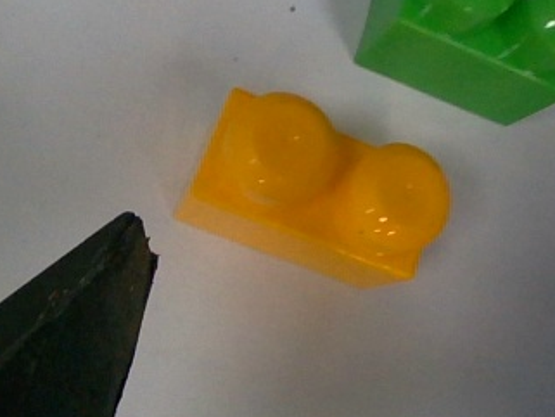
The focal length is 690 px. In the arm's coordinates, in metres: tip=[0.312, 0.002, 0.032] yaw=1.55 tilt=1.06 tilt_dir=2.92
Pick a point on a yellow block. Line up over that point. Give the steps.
Yellow block: pixel (322, 189)
Spot straight below the gripper: (249, 359)
Error right in the image ≈ 0.003 m
Error up in the image ≈ 0.033 m
Image right, in the arm's axes = (cos(yaw), sin(yaw)) = (cos(1.55), sin(1.55)) = (0.021, 1.000)
Image up, in the arm's axes = (-sin(yaw), cos(yaw)) = (-1.000, 0.021)
Move = error right · image right + error up · image up = 0.003 · (0.021, 1.000) + 0.033 · (-1.000, 0.021) = (-0.033, 0.004) m
Target = tip + move = (0.312, 0.002) + (-0.033, 0.004) = (0.279, 0.006) m
Length of the move = √((-0.033)² + 0.004²) = 0.033 m
Lined up before the move (within 0.02 m)? 0.033 ≥ 0.02, so no
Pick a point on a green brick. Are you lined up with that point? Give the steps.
Green brick: pixel (478, 33)
Spot straight below the gripper: (249, 359)
Error right in the image ≈ 0.051 m
Error up in the image ≈ 0.092 m
Image right, in the arm's axes = (cos(yaw), sin(yaw)) = (cos(1.55), sin(1.55)) = (0.021, 1.000)
Image up, in the arm's axes = (-sin(yaw), cos(yaw)) = (-1.000, 0.021)
Move = error right · image right + error up · image up = 0.051 · (0.021, 1.000) + 0.092 · (-1.000, 0.021) = (-0.091, 0.053) m
Target = tip + move = (0.312, 0.002) + (-0.091, 0.053) = (0.221, 0.055) m
Length of the move = √((-0.091)² + 0.053²) = 0.105 m
Lined up (within 0.02 m)? 0.105 ≥ 0.02, so no
